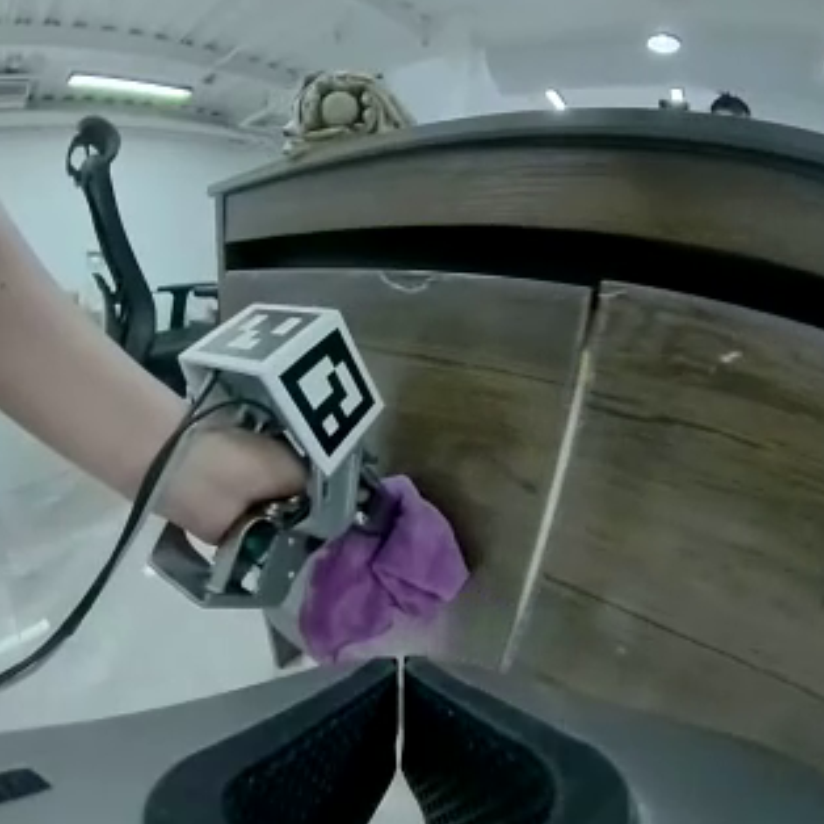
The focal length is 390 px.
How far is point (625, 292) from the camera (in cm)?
18.3
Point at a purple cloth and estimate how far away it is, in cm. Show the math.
Location: (371, 581)
Edge pixels: (308, 649), (441, 515)
Span in pixels = √((441 − 308)² + (649 − 515)²) = 189 px
True span ≈ 15.0 cm
Depth = focal length × true span / span in pixels = 390 × 15.0 / 189 = 31.0 cm
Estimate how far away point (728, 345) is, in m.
0.159
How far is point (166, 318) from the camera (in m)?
1.459
